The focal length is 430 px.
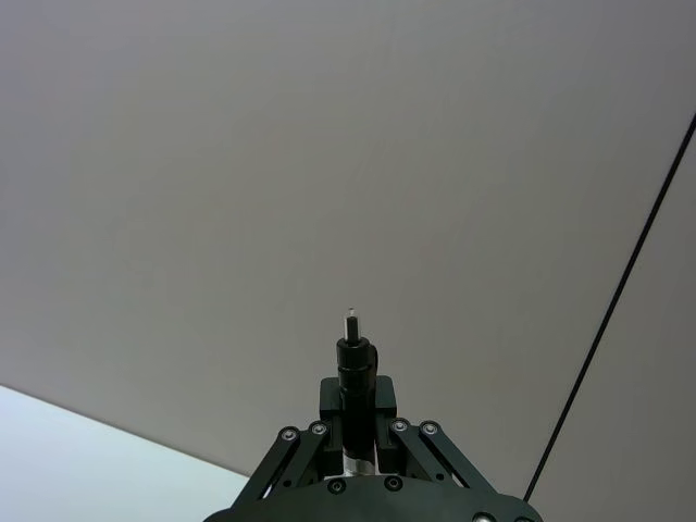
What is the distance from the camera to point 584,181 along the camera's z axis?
0.927 feet

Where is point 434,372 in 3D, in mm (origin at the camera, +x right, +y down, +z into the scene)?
(71, 89, 343)

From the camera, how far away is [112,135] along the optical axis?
0.355 meters

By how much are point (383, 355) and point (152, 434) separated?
260 mm

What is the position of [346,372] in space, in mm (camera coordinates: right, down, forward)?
(0, 36, 138)

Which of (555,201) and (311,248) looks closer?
(555,201)

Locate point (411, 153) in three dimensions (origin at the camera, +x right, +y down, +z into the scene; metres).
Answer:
(0.047, -0.076, 0.304)

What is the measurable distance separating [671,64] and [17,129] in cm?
49.9

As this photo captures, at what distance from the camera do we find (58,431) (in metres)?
0.420

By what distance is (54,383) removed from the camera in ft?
1.455

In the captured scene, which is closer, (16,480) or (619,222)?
(619,222)

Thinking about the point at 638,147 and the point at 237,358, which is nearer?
the point at 638,147

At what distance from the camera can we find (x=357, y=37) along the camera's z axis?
0.970ft

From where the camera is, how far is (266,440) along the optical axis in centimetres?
40.1

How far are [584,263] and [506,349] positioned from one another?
0.275ft

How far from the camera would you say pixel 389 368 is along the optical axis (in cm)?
35.1

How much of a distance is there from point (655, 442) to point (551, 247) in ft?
0.552

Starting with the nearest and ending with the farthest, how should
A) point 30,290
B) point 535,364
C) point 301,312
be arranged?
point 535,364 → point 301,312 → point 30,290

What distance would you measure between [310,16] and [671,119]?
0.803 feet

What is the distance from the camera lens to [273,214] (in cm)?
34.1

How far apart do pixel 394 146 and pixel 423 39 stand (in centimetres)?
7.2

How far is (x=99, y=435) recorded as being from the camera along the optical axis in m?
0.427

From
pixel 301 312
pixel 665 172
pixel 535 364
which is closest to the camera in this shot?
pixel 665 172
